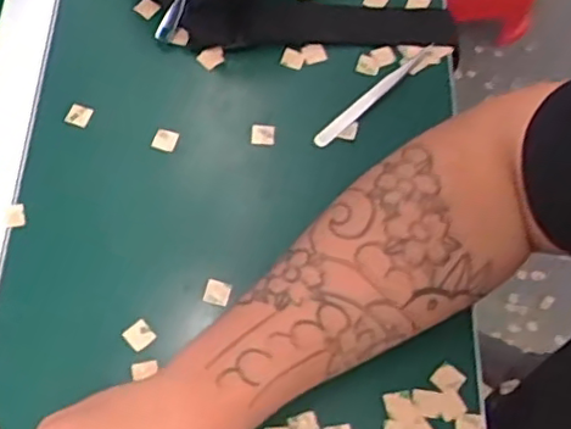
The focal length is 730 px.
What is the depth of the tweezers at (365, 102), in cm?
53.0
